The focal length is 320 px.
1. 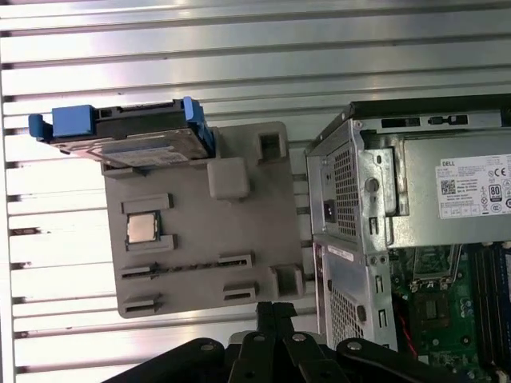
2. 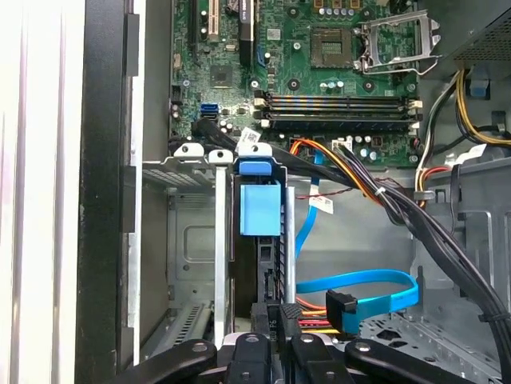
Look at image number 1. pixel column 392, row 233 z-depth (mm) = 220
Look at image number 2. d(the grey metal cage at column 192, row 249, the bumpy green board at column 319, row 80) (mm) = 209
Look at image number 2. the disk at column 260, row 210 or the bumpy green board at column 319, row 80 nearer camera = disk
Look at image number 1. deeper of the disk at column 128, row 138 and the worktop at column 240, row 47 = worktop
